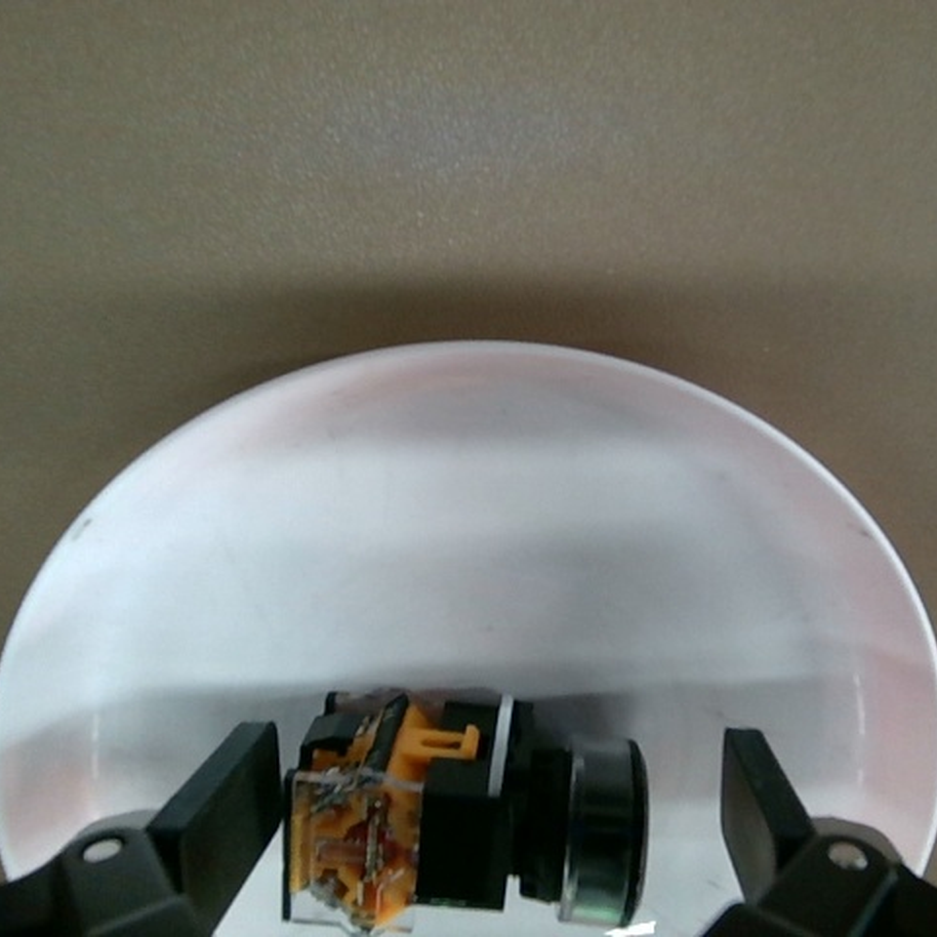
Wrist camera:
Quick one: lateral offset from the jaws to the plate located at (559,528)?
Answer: right 1.1 cm
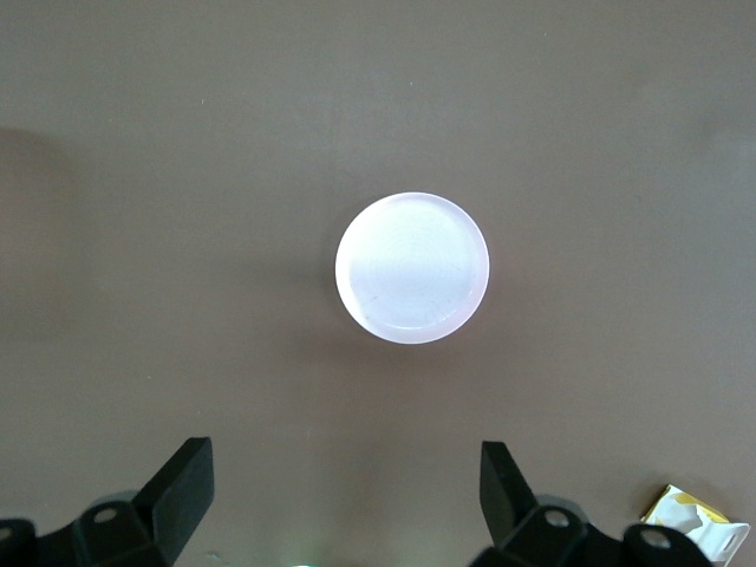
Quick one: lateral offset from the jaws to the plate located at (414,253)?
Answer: right 5.5 cm
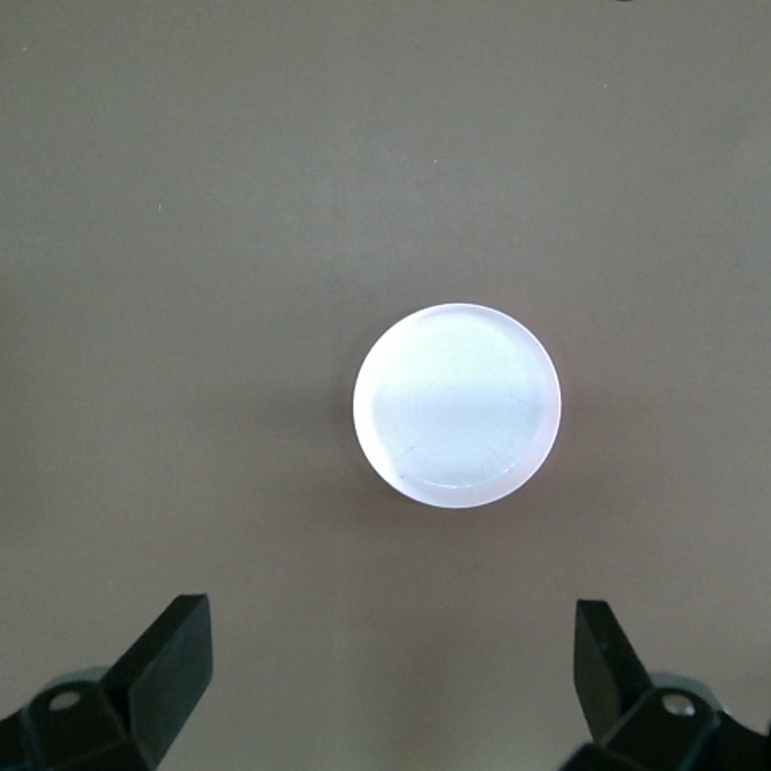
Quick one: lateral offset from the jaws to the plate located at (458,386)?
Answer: right 3.2 cm
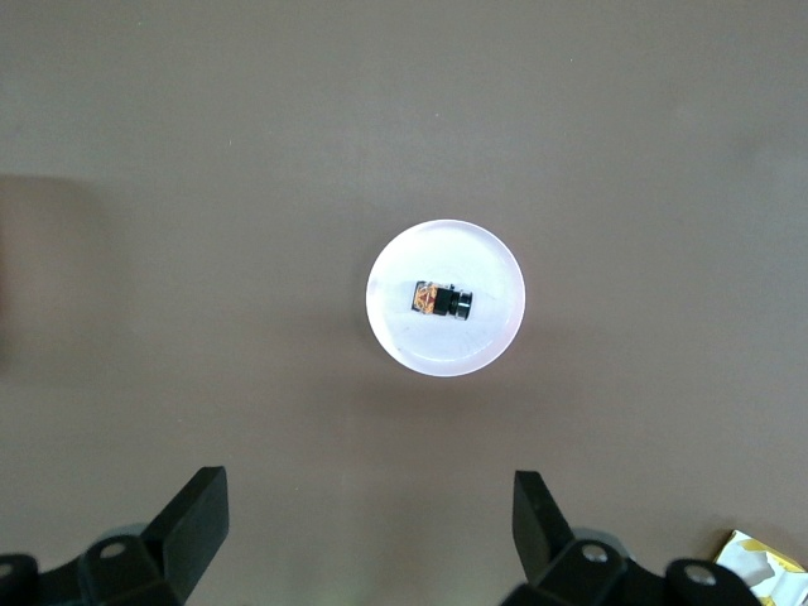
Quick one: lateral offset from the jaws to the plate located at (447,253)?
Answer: right 6.2 cm
